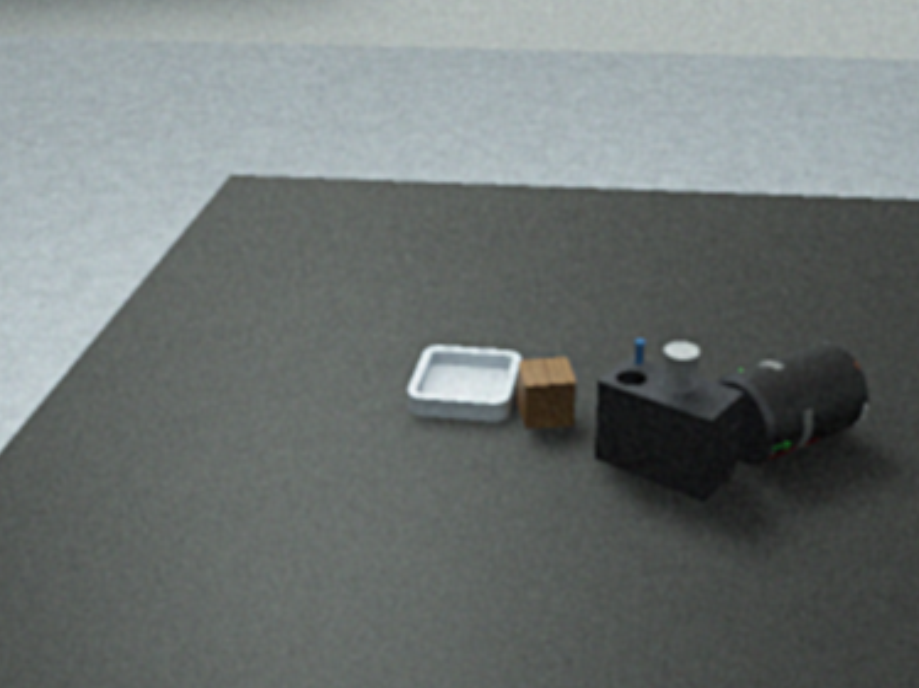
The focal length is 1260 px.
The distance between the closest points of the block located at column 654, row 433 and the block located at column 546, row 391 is 4.1 centimetres.
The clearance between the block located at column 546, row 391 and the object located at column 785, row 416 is 11.0 centimetres.
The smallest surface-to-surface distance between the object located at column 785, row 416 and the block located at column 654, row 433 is 0.9 centimetres.
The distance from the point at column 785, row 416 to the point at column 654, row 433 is 10.2 centimetres.
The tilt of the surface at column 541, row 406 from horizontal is 90 deg.
